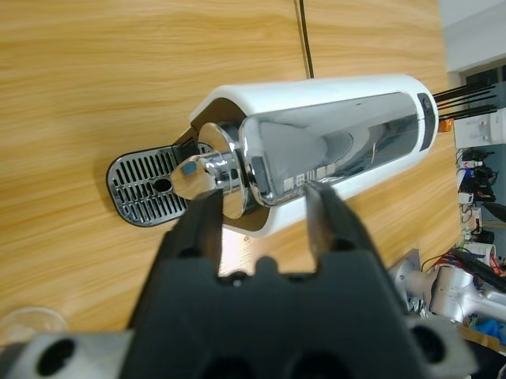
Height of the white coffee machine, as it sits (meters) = 0.218
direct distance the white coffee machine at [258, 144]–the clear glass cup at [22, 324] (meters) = 0.305
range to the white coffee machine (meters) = 0.125
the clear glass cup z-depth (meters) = 0.230
